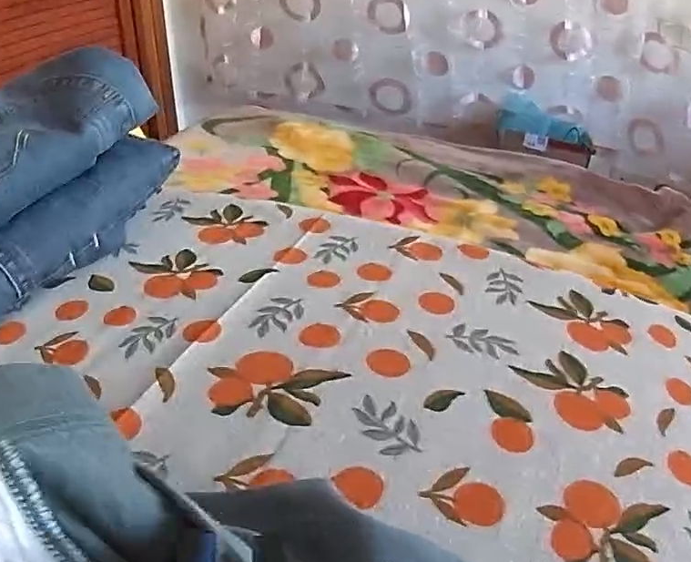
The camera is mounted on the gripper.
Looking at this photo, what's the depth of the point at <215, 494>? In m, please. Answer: 0.161 m.
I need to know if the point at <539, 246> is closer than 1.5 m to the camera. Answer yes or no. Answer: Yes.
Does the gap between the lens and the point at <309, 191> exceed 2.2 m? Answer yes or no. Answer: No.
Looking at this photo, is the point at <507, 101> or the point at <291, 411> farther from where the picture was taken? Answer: The point at <507, 101>.
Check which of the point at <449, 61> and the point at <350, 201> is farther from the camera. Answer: The point at <449, 61>.
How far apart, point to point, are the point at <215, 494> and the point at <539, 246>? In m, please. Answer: 0.789 m.
